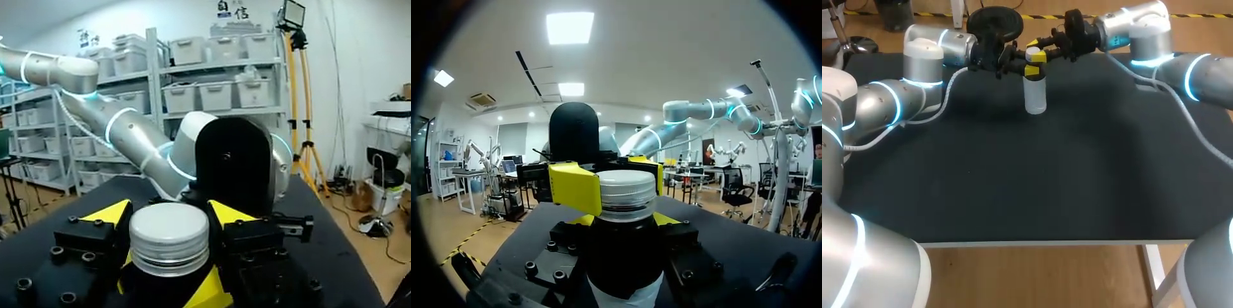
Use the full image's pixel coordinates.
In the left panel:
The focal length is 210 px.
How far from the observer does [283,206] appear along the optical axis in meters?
0.489

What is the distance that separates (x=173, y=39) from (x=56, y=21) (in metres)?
2.071

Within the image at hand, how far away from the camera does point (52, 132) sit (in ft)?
7.918

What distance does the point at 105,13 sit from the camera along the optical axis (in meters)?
2.159

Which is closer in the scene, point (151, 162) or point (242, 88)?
point (151, 162)

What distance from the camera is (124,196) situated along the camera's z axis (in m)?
0.580

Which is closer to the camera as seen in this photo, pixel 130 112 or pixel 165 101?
pixel 130 112

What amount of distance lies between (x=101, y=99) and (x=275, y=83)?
1.898 m

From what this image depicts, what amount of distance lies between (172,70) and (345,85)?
1947 mm

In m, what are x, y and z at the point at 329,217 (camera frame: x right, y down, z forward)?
(0.288, 0.149, 0.406)

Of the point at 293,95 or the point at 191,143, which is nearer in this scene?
the point at 191,143

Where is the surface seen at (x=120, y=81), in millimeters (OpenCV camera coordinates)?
(-839, -717, 1877)

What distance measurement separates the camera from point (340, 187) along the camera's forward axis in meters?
2.110

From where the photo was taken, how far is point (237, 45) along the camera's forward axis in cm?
165.1

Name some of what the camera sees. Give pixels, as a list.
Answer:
- cap (168, 239)

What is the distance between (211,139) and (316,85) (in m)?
2.314

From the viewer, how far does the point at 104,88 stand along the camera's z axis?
2087 millimetres

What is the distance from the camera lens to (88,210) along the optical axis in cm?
48.3
